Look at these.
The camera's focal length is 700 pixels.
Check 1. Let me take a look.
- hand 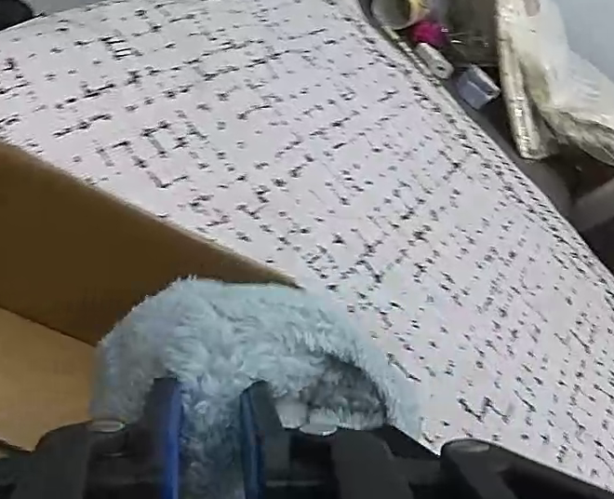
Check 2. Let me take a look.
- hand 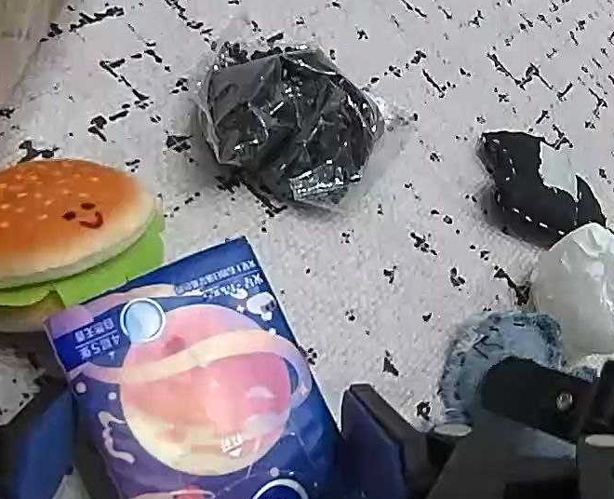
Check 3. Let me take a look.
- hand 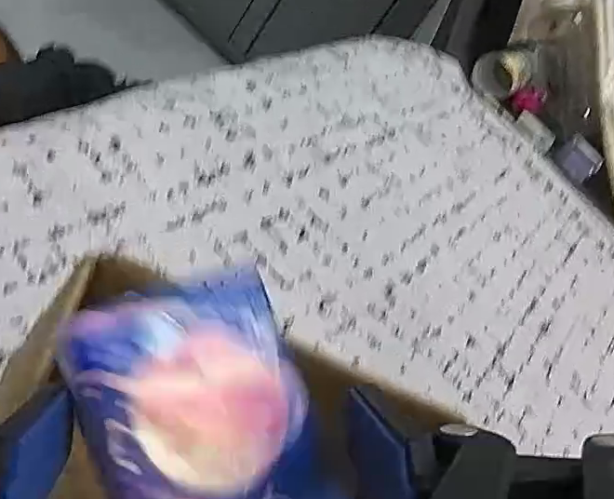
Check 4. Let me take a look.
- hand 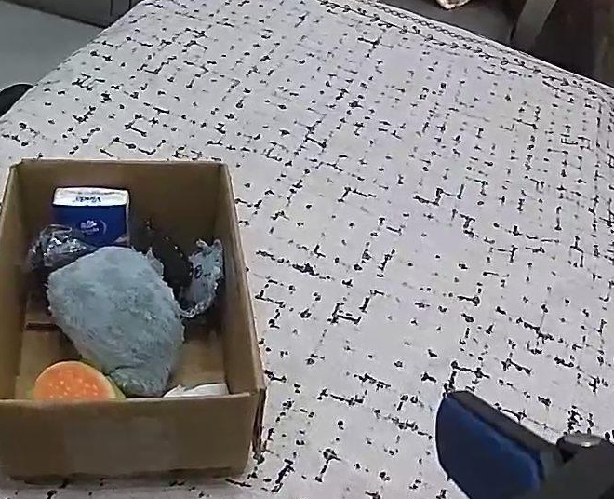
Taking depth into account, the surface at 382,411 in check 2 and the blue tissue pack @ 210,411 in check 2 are 1.3 in apart.
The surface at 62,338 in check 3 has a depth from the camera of 5.3 in.
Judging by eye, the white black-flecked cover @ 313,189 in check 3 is 18.2 in from the camera.
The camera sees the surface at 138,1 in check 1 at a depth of 20.8 in.
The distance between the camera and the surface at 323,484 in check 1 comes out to 3.8 in.
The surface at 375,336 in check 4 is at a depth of 20.1 in.
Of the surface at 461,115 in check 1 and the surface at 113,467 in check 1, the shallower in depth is the surface at 113,467 in check 1.
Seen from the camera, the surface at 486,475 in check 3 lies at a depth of 3.5 in.
